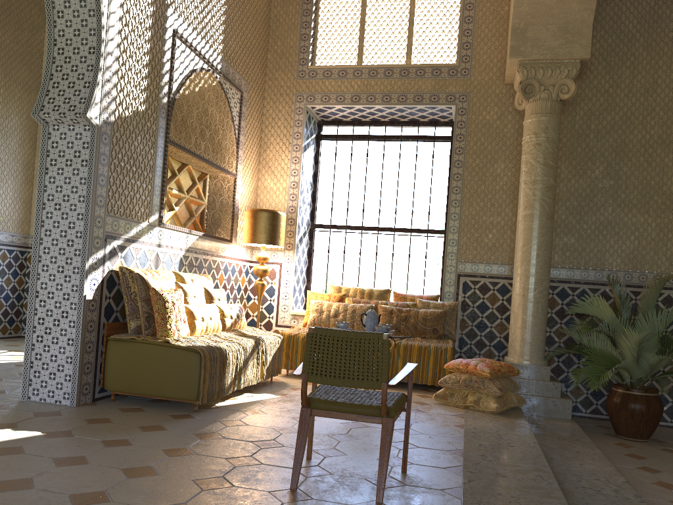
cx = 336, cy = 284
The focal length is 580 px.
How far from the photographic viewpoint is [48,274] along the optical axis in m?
6.50

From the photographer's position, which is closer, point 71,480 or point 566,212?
point 71,480

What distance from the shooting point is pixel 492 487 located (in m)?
4.68

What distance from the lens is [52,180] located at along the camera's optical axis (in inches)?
256

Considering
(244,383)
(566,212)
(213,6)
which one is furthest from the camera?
(566,212)

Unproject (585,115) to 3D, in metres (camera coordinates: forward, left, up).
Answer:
(10.00, -4.29, 2.91)

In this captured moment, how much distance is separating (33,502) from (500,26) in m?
10.2

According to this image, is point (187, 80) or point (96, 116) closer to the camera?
point (96, 116)

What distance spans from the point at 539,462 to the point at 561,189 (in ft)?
19.5

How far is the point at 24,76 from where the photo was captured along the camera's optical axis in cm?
1198

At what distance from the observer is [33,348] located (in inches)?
257

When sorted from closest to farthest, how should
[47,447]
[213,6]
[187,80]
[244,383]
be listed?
1. [47,447]
2. [244,383]
3. [187,80]
4. [213,6]

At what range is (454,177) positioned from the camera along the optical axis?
1046 cm

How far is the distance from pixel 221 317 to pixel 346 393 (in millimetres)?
3937

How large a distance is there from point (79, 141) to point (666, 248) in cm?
899

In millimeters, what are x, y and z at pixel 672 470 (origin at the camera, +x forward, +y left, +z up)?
(6975, -4021, -2222)

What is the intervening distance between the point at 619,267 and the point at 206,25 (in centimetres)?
772

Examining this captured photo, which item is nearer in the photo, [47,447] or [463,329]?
[47,447]

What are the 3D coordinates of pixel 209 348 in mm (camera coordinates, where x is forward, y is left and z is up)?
(6695, 1463, -726)

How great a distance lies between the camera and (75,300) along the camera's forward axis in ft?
21.0

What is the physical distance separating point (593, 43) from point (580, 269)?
12.8 feet

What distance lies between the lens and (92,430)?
5503 millimetres

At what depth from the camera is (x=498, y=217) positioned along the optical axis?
405 inches
